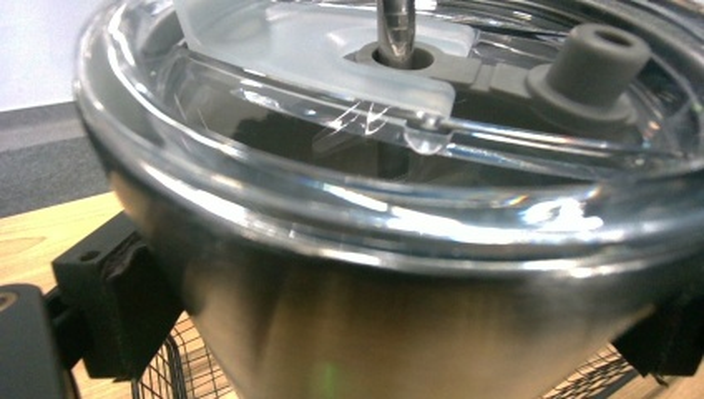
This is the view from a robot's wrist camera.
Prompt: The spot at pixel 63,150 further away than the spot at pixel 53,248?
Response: yep

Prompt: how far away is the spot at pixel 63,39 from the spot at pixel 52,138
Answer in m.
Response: 0.37 m

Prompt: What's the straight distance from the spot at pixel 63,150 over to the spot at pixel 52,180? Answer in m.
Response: 0.17 m

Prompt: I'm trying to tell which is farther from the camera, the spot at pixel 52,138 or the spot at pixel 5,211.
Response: the spot at pixel 52,138

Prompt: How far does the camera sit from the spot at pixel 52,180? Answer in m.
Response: 1.22 m

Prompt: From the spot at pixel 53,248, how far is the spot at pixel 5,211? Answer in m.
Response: 1.16 m

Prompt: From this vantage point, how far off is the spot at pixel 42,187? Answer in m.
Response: 1.20 m

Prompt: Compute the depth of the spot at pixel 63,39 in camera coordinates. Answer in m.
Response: 1.31 m

